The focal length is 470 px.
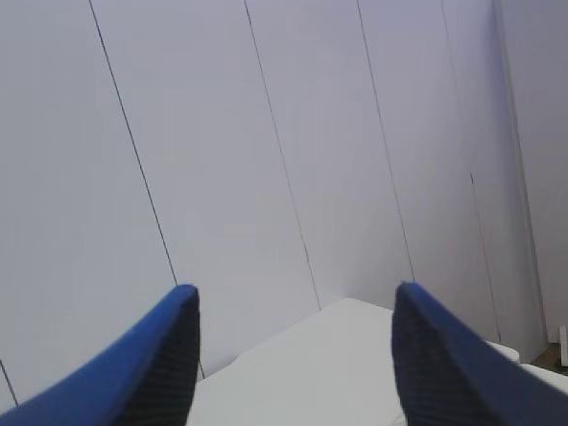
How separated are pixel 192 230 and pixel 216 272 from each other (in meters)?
0.134

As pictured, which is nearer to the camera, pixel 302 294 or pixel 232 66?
pixel 232 66

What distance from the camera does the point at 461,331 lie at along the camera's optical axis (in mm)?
93

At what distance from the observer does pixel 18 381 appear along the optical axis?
3.382ft

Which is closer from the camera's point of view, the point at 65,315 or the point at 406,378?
the point at 406,378

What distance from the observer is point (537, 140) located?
70.89 inches

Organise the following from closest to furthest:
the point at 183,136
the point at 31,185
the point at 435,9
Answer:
1. the point at 31,185
2. the point at 183,136
3. the point at 435,9

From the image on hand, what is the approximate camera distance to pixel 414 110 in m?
1.574

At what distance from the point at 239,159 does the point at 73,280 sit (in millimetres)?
490

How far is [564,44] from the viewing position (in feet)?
5.277

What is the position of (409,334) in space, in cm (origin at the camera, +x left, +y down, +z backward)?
(-2.7, 2.7, -10.5)

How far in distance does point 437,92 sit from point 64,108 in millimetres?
1191

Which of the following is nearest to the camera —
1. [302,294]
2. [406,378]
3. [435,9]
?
[406,378]

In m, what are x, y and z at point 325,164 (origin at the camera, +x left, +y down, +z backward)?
(-0.125, -0.145, -1.402)

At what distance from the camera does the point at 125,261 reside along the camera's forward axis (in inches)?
44.19

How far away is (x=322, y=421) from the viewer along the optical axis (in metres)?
0.956

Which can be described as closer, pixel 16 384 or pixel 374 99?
pixel 16 384

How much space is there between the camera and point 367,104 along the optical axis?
1.465 m

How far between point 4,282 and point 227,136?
23.47 inches

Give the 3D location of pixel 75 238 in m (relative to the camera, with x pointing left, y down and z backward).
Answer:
(0.462, 0.056, -1.060)

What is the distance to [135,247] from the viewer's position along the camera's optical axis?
3.715 ft

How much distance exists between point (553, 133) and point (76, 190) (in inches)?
64.27

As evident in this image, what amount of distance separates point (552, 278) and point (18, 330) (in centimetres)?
191.8
